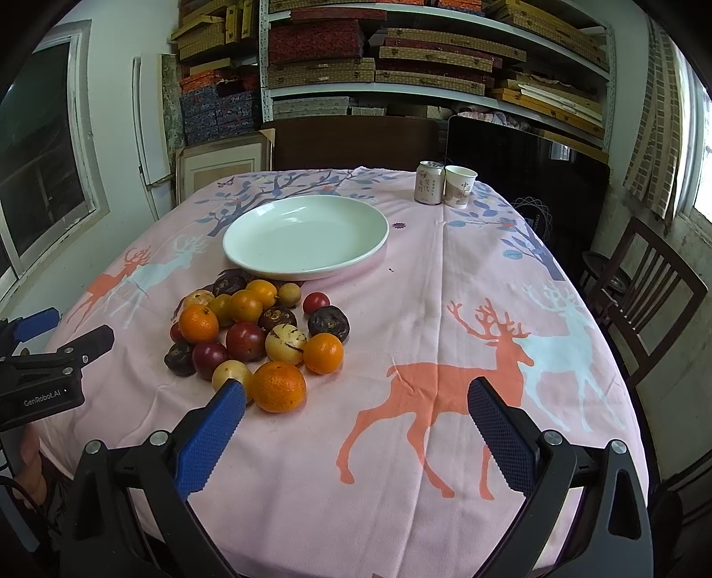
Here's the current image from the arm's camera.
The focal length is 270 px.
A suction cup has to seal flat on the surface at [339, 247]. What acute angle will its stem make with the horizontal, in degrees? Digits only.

88

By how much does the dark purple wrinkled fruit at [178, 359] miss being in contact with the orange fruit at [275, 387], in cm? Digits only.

8.2

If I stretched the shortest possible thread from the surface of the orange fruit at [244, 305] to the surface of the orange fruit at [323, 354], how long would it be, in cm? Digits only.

6.7

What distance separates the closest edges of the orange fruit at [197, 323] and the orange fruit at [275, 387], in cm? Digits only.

7.7

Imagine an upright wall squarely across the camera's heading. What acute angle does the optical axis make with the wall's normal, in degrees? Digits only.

38

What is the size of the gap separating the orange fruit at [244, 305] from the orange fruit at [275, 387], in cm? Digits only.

7.4

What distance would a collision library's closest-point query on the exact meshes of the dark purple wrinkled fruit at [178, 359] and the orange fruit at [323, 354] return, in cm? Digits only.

11.6

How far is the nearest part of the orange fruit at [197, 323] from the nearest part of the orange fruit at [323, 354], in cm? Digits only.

9.6

